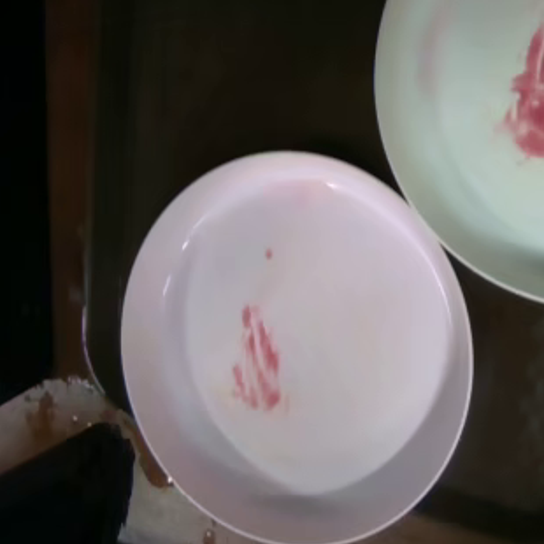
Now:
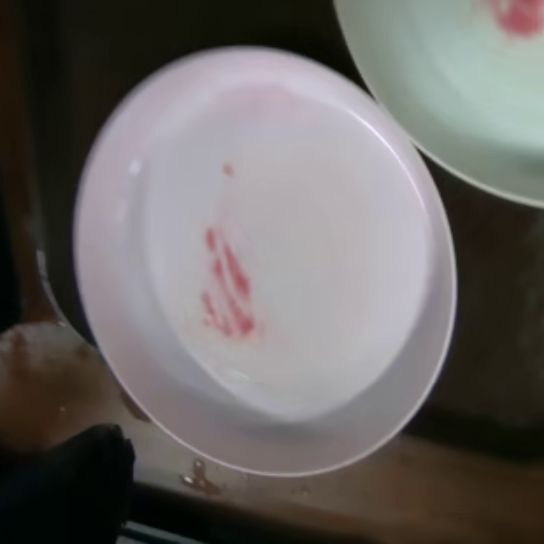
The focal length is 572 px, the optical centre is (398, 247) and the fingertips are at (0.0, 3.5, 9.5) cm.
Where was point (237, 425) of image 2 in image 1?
[253, 494]
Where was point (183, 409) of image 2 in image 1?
[203, 475]
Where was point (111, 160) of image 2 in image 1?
[164, 238]
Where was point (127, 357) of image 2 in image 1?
[156, 420]
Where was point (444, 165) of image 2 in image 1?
[466, 263]
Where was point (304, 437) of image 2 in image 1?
[316, 511]
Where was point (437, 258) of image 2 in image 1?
[454, 347]
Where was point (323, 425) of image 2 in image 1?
[336, 500]
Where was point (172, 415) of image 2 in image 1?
[192, 478]
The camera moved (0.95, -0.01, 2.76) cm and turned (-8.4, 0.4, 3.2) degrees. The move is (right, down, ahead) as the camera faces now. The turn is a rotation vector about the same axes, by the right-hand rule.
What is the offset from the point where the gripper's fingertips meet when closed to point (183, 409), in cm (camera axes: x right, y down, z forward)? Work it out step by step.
In image 1: (203, 475)
Lens distortion: small
With the camera's turn undone = (203, 475) rotated by (8.4, -0.4, -3.2) degrees = (218, 393)
Parallax in x = 218 − 183 = 35 px
Pixels from centre = 218 − 398 = -180 px
Depth = (focal length × move right − pixels from centre × move ahead) / parallax = (572 × 0.95 − (-180) × 2.76) / 35 = (543.4 − (-496.8)) / 35 = 1040.2 / 35 = 29.7 cm
Right of the camera ≈ -11.3 cm
Down from the camera ≈ 8.5 cm
From the fingertips = (right, down, depth) − fingertips = (-11.3, 8.5, 29.7) − (0.0, 3.5, 9.5) = (-11.3, 5.0, 20.2) cm
Is that point where the fingertips would close? no
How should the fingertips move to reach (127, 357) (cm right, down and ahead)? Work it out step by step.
In image 1: (156, 420)
Lens distortion: small
With the camera's turn undone = (156, 420) rotated by (8.4, -0.4, -3.2) degrees = (167, 345)
Parallax in x = 167 − 127 = 40 px
Pixels from centre = 167 − 398 = -231 px
Depth = (focal length × move right − pixels from centre × move ahead) / parallax = (572 × 0.95 − (-231) × 2.76) / 40 = (543.4 − (-637.56)) / 40 = 1180.96 / 40 = 29.5 cm
Right of the camera = (x − centre x) × depth / focal length = (127 − 398) × 29.5 / 572 = -14.0 cm
Down from the camera = (y − centre y) × depth / focal length = (357 − 247) × 29.5 / 572 = 5.7 cm
From the fingertips = (right, down, depth) − fingertips = (-14.0, 5.7, 29.5) − (0.0, 3.5, 9.5) = (-14.0, 2.2, 20.0) cm
Is that point where the fingertips would close? no
